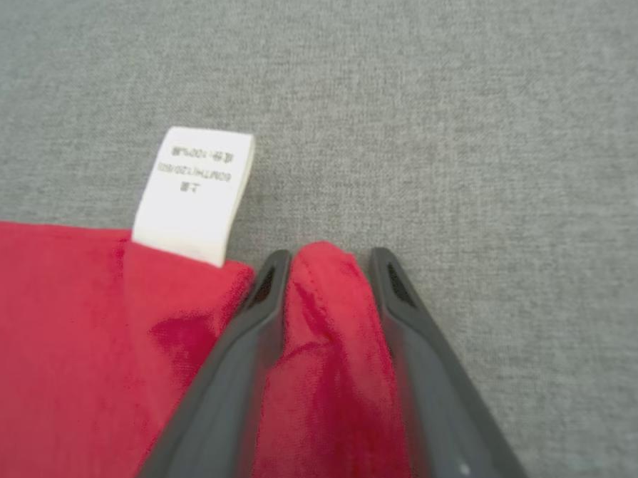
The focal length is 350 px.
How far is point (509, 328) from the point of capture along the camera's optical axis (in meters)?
0.09

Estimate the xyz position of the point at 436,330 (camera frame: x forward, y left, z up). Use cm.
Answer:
(7.6, -2.5, -2.0)

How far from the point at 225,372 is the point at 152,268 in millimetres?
38

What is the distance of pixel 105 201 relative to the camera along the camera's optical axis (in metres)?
0.12

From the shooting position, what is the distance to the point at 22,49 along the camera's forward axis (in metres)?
0.15

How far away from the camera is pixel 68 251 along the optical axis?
0.11 metres

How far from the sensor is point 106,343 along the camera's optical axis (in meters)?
0.10

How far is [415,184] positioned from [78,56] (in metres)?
0.15

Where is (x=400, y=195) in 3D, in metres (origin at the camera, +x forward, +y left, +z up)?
(0.102, -0.024, 0.013)

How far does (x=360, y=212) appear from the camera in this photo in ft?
0.34

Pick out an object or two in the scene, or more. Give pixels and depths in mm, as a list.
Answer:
- white care label [192,194]: 87 mm
- red garment [3,332]: 107 mm

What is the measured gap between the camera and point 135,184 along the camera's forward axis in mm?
116

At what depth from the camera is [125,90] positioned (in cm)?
12.9

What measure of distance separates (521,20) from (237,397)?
144mm

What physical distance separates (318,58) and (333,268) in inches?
3.01

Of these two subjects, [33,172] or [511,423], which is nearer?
[511,423]

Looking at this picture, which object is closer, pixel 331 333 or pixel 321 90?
pixel 331 333

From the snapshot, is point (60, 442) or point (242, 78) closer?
point (60, 442)
